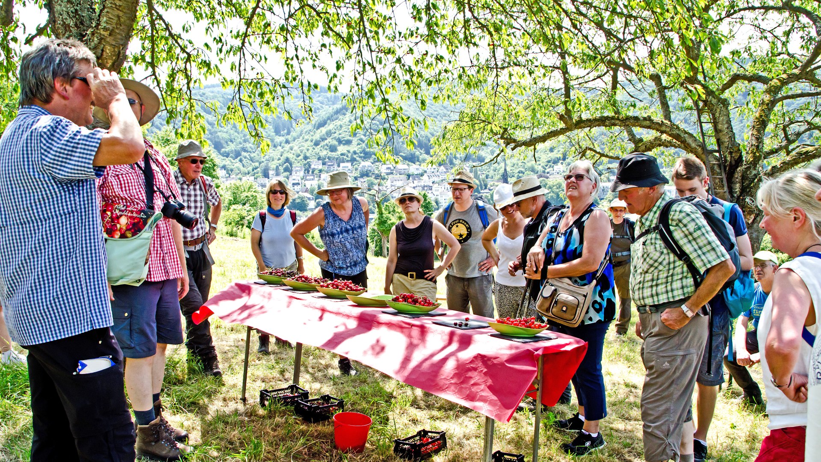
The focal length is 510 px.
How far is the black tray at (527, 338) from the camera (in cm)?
258.8
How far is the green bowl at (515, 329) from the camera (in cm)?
260.0
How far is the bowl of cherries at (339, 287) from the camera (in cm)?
377.3
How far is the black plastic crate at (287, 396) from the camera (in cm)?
399.6
